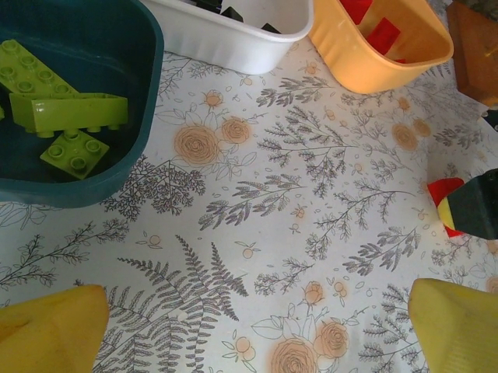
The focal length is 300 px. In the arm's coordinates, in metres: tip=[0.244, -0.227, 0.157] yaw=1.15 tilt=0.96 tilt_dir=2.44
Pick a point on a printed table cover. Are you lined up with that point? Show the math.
Printed table cover: pixel (263, 242)
Spot straight below the gripper: (185, 318)
Gap right in the image ≈ 0.060 m
Gap up in the image ≈ 0.060 m
Image right, in the arm's axes = (cos(yaw), sin(yaw)) = (cos(1.15), sin(1.15)) = (0.408, 0.913)
Image up, in the arm's axes = (-sin(yaw), cos(yaw)) = (-0.913, 0.408)
Move = gap right · image right + gap up · image up = 0.060 · (0.408, 0.913) + 0.060 · (-0.913, 0.408) = (-0.030, 0.079) m
New position = tip + move = (0.244, -0.227) + (-0.030, 0.079) = (0.214, -0.148) m
Distance to move = √((-0.030)² + 0.079²) = 0.085 m
Lined up (within 0.02 m)? 0.085 ≥ 0.02, so no
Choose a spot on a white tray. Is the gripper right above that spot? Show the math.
White tray: pixel (199, 34)
Spot straight below the gripper: (185, 318)
Gap right in the image ≈ -0.015 m (as if seen from straight overhead; perspective puts the point's pixel right of the landing spot)
Gap up in the image ≈ 0.224 m
Image right, in the arm's axes = (cos(yaw), sin(yaw)) = (cos(1.15), sin(1.15)) = (0.408, 0.913)
Image up, in the arm's axes = (-sin(yaw), cos(yaw)) = (-0.913, 0.408)
Move = gap right · image right + gap up · image up = -0.015 · (0.408, 0.913) + 0.224 · (-0.913, 0.408) = (-0.211, 0.078) m
New position = tip + move = (0.244, -0.227) + (-0.211, 0.078) = (0.033, -0.149) m
Distance to move = √((-0.211)² + 0.078²) = 0.225 m
Lined up (within 0.02 m)? 0.225 ≥ 0.02, so no
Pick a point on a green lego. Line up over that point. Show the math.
Green lego: pixel (75, 153)
Spot straight below the gripper: (185, 318)
Gap right in the image ≈ -0.088 m
Gap up in the image ≈ 0.103 m
Image right, in the arm's axes = (cos(yaw), sin(yaw)) = (cos(1.15), sin(1.15)) = (0.408, 0.913)
Image up, in the arm's axes = (-sin(yaw), cos(yaw)) = (-0.913, 0.408)
Move = gap right · image right + gap up · image up = -0.088 · (0.408, 0.913) + 0.103 · (-0.913, 0.408) = (-0.130, -0.038) m
New position = tip + move = (0.244, -0.227) + (-0.130, -0.038) = (0.114, -0.265) m
Distance to move = √((-0.130)² + (-0.038)²) = 0.135 m
Lined up to begin with (within 0.02 m)? 0.135 ≥ 0.02, so no
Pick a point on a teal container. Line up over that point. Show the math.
Teal container: pixel (103, 46)
Spot straight below the gripper: (185, 318)
Gap right in the image ≈ -0.090 m
Gap up in the image ≈ 0.208 m
Image right, in the arm's axes = (cos(yaw), sin(yaw)) = (cos(1.15), sin(1.15)) = (0.408, 0.913)
Image up, in the arm's axes = (-sin(yaw), cos(yaw)) = (-0.913, 0.408)
Move = gap right · image right + gap up · image up = -0.090 · (0.408, 0.913) + 0.208 · (-0.913, 0.408) = (-0.227, 0.003) m
New position = tip + move = (0.244, -0.227) + (-0.227, 0.003) = (0.017, -0.224) m
Distance to move = √((-0.227)² + 0.003²) = 0.227 m
Lined up to begin with (within 0.02 m)? 0.227 ≥ 0.02, so no
